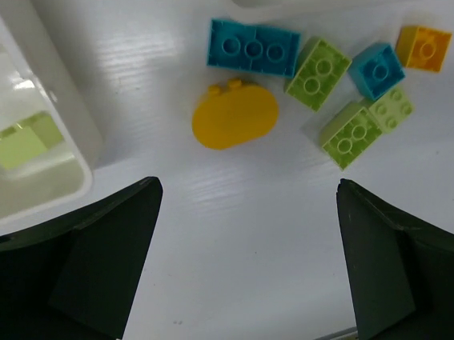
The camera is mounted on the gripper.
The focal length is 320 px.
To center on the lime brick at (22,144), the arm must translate left.
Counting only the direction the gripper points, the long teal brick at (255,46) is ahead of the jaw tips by 0.115 m.
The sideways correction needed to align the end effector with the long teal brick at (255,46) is 0.004 m right.
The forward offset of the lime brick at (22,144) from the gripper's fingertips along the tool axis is 0.048 m.
